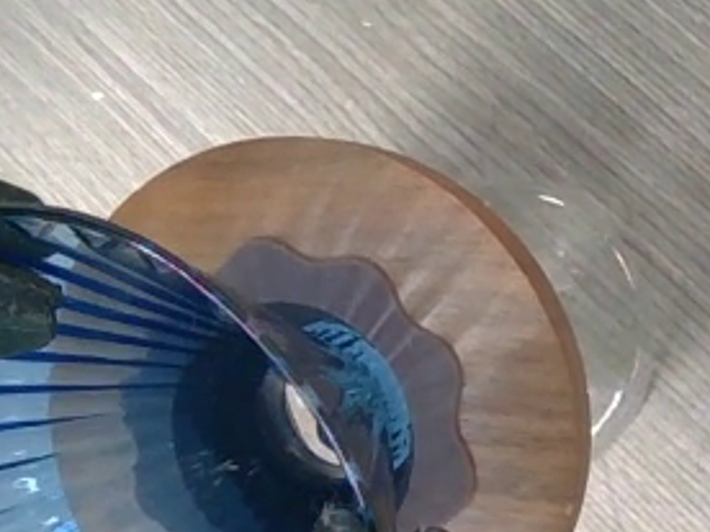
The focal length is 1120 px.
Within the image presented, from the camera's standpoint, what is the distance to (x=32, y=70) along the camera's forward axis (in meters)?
0.380

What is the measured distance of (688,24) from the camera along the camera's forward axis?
11.68 inches

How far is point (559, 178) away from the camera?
1.028ft

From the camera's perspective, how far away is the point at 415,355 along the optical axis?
17.7 cm

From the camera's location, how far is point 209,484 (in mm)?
198

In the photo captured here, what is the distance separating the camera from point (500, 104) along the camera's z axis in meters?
0.318

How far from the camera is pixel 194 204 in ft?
0.628

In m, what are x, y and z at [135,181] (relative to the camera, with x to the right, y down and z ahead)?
(-0.070, -0.026, 0.368)

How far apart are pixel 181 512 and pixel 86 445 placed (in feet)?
0.072

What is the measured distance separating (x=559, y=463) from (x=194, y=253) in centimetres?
7.1

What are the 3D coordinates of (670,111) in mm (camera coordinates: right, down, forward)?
(84, -40, 300)

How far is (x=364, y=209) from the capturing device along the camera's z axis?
0.589 ft

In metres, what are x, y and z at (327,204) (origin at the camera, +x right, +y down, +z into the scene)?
(-0.004, -0.009, 0.182)

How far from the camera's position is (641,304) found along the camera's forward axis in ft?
1.006

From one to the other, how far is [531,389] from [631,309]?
14.6 cm

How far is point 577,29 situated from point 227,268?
0.518 feet
